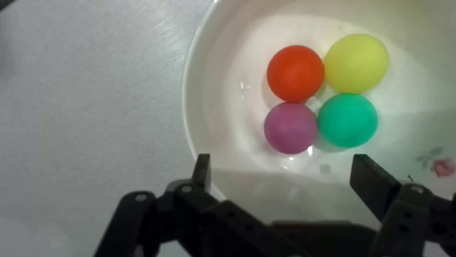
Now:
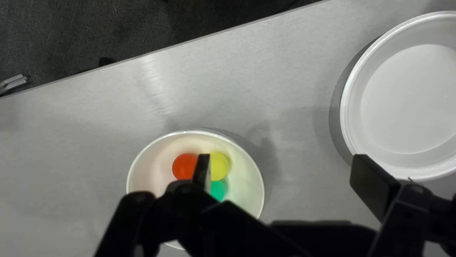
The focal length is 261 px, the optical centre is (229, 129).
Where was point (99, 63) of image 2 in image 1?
hidden
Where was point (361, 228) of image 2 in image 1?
on the gripper
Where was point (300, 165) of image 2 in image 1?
out of view
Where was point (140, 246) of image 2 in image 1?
on the gripper
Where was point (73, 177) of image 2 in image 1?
[102, 141]
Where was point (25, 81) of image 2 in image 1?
hidden
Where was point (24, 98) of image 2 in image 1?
[13, 14]
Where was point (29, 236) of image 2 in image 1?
[57, 243]
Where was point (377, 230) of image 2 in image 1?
on the gripper
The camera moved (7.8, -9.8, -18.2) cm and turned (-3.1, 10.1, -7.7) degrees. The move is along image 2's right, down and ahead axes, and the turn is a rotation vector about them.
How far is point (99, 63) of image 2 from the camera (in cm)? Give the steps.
Same point in image 1: hidden, so can't triangulate
Estimated depth: about 108.5 cm
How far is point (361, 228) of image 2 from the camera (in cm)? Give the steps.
Same point in image 1: it moves with the camera, so can't triangulate
Estimated depth: about 9.4 cm
